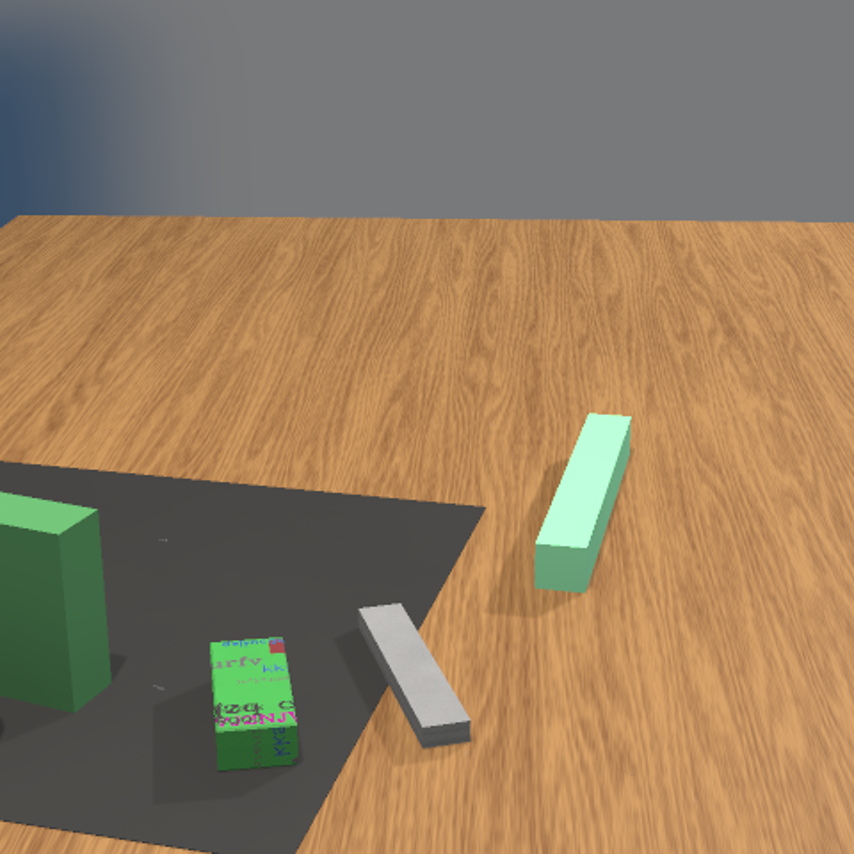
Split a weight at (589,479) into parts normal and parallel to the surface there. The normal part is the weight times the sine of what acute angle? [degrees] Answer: 90
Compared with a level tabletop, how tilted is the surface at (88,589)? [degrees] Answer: 90
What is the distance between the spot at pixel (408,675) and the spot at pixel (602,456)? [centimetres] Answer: 22.0
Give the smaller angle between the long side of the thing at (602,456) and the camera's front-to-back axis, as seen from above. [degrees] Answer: 13
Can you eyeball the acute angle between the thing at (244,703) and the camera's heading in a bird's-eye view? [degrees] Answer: 9
